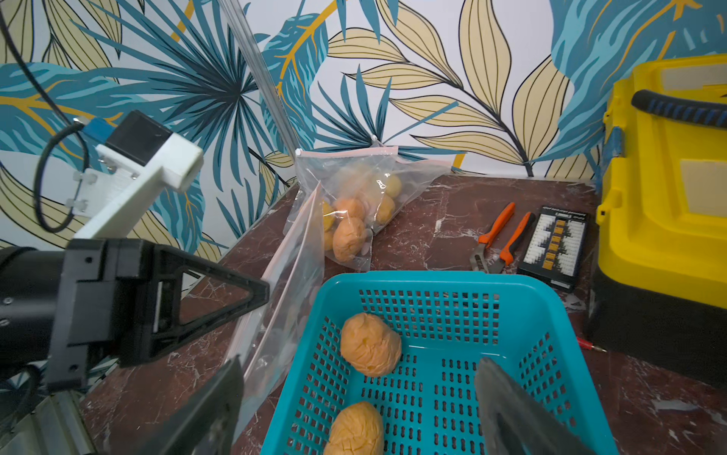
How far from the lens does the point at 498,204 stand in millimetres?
500

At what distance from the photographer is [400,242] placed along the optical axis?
50.4 centimetres

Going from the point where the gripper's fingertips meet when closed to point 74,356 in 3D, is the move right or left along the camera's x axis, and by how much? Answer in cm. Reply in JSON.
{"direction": "left", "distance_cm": 12.9}

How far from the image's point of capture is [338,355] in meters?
0.333

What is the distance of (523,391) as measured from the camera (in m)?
0.074

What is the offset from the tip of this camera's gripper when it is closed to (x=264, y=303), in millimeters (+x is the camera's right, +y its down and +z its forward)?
(-73, 7, 104)

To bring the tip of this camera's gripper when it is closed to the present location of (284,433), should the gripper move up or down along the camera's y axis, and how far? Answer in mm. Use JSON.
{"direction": "down", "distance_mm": 131}

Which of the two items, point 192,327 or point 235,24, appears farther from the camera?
point 235,24

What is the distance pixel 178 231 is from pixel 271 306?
21.50 inches

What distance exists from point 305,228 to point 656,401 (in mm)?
381

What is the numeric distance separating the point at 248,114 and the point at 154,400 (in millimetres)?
640

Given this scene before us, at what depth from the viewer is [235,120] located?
698 mm

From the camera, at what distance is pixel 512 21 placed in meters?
0.422

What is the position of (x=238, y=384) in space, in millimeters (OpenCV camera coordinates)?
(-42, 53, 91)

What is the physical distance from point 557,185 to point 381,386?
0.470 m

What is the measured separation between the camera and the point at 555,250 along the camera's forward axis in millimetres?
378

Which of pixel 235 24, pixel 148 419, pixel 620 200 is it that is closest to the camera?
pixel 620 200

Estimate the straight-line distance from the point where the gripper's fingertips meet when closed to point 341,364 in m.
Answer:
0.265

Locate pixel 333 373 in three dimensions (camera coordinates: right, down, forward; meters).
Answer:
(-0.030, 0.174, 0.319)

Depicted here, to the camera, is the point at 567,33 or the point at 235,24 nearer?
the point at 567,33

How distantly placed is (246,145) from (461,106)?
57.4cm

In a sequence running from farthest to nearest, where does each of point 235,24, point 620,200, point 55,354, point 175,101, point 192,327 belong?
1. point 235,24
2. point 175,101
3. point 620,200
4. point 192,327
5. point 55,354

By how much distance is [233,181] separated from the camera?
0.718 metres

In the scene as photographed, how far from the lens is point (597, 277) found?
0.767 feet

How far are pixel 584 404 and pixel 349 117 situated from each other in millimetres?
667

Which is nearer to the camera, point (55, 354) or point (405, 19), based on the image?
point (55, 354)

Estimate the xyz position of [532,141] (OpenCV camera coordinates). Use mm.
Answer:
(354, -156, 515)
